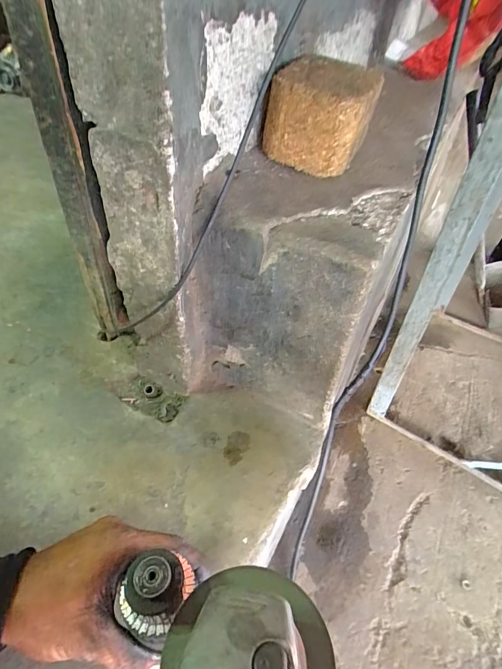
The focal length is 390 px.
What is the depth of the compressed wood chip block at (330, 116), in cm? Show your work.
Edge pixels: (331, 58), (307, 174)
Actual size: about 13.6 cm
Apparent size = sqrt((331 - 307)^2 + (174 - 58)^2) = 118 px
Distance from the camera = focal length * actual size / apparent size = 390 * 13.6 / 118 = 44.9 cm
